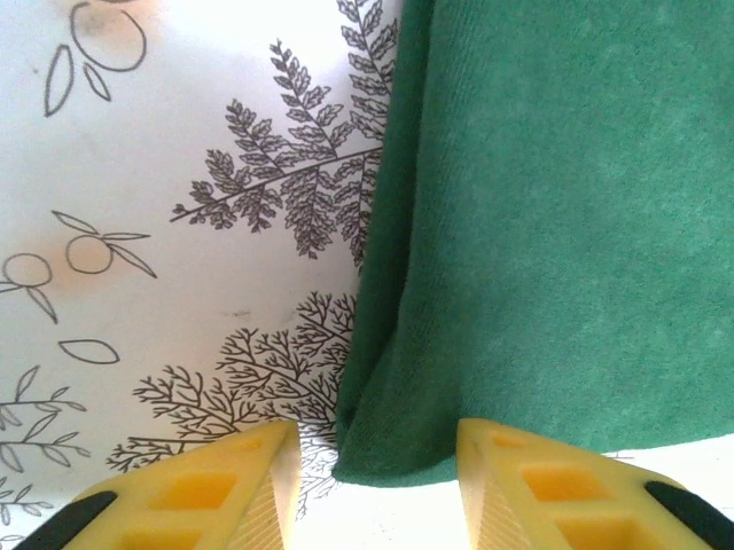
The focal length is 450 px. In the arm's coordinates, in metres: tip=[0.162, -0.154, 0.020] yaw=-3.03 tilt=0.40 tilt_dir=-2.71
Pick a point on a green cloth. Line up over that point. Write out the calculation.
Green cloth: at (546, 291)
Going straight down, the gripper lands at: (376, 434)
Gap right in the picture ≈ 0.042 m
Gap up in the picture ≈ 0.025 m
Picture right, in the arm's axes = (cos(yaw), sin(yaw)) = (cos(-3.03), sin(-3.03)) = (-0.994, -0.111)
Picture up, in the arm's axes = (-sin(yaw), cos(yaw)) = (0.111, -0.994)
Move = gap right * picture right + gap up * picture up = 0.042 * (-0.994, -0.111) + 0.025 * (0.111, -0.994) = (-0.039, -0.030) m
New position = tip + move = (0.162, -0.154) + (-0.039, -0.030) = (0.123, -0.184) m
Distance to move = sqrt((-0.039)^2 + (-0.030)^2) = 0.049 m
Lined up before the move (within 0.02 m)? 0.049 >= 0.02, so no
